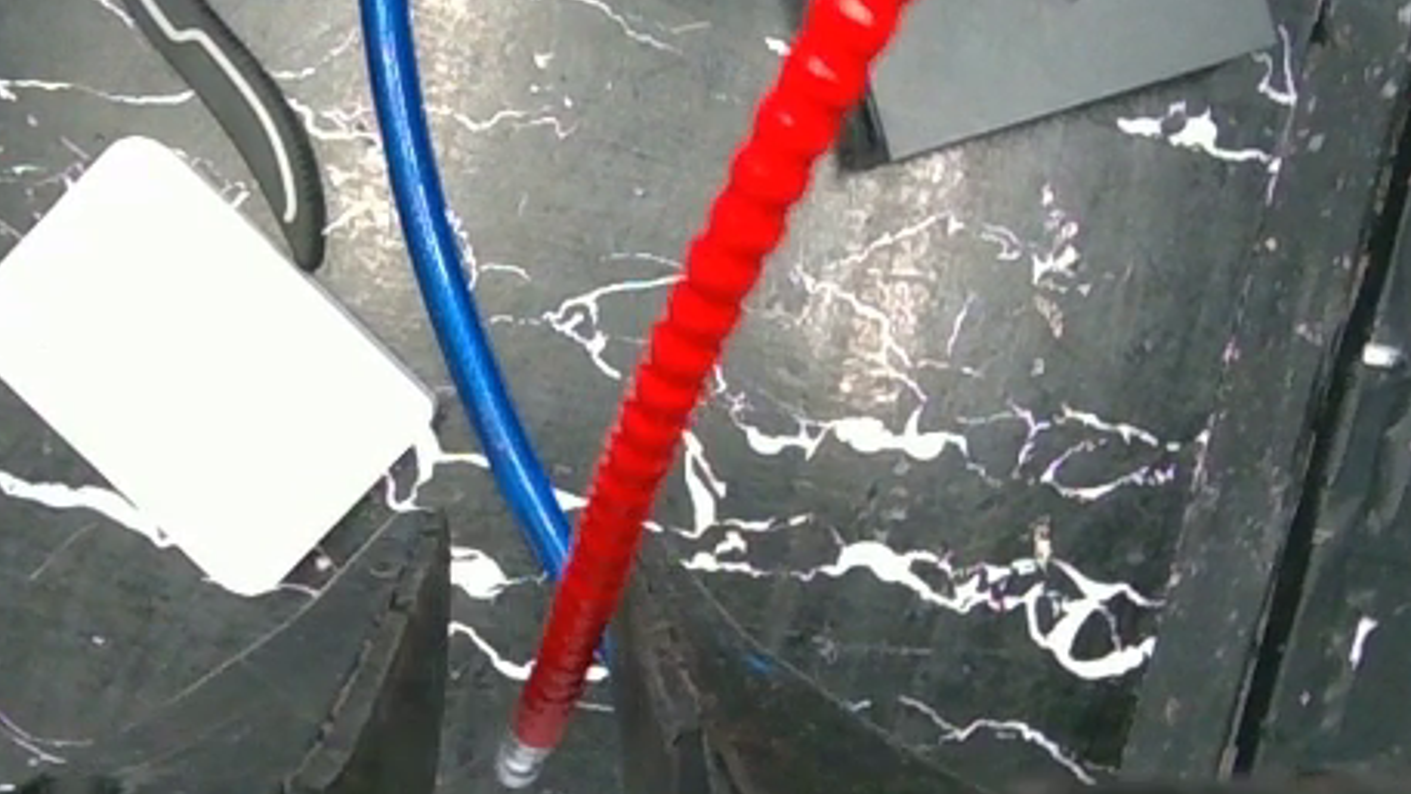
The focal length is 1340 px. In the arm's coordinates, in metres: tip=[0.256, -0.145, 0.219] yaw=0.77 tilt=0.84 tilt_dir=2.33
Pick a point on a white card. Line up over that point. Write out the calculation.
White card: pixel (186, 359)
Where the gripper would land: (522, 426)
Gap right in the image ≈ -0.082 m
Gap up in the image ≈ 0.017 m
Image right, in the arm's axes = (cos(yaw), sin(yaw)) = (cos(0.77), sin(0.77)) = (0.718, 0.696)
Image up, in the arm's axes = (-sin(yaw), cos(yaw)) = (-0.696, 0.718)
Move = gap right · image right + gap up · image up = -0.082 · (0.718, 0.696) + 0.017 · (-0.696, 0.718) = (-0.071, -0.045) m
Goal = tip + move = (0.256, -0.145) + (-0.071, -0.045) = (0.185, -0.190) m
Distance to move = √((-0.071)² + (-0.045)²) = 0.084 m
Lined up before moving (within 0.02 m)? 0.084 ≥ 0.02, so no
